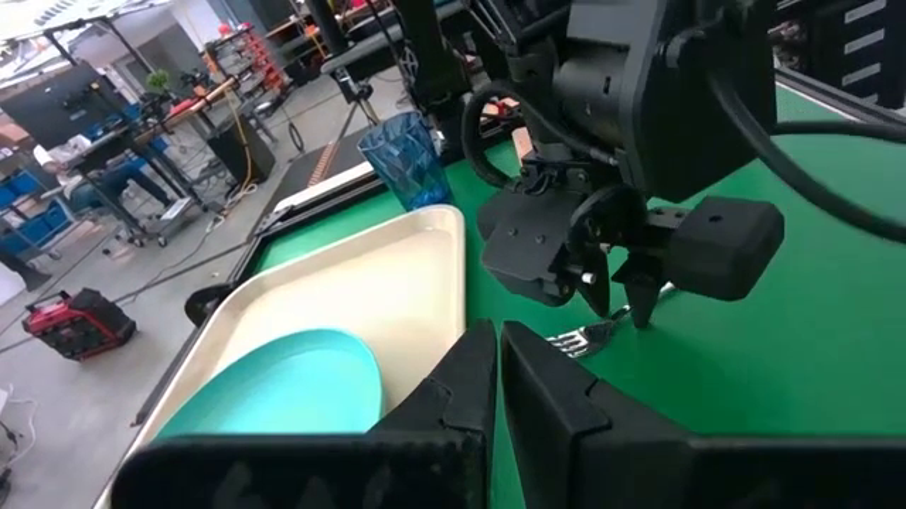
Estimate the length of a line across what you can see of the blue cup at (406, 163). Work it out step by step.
Actual size ≈ 7.7 cm
Endpoints: (378, 174), (437, 153)
Size in pixels = √((437 − 378)² + (174 − 153)²) = 63 px
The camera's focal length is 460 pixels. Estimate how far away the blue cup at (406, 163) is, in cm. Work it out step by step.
Depth = focal length × actual size / size in pixels = 460 × 7.7 / 63 = 56.2 cm
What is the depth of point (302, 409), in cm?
40.7
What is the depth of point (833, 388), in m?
0.248
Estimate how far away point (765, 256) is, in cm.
22.0
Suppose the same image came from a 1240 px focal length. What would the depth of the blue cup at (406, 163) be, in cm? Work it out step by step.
Depth = focal length × actual size / size in pixels = 1240 × 7.7 / 63 = 151.6 cm
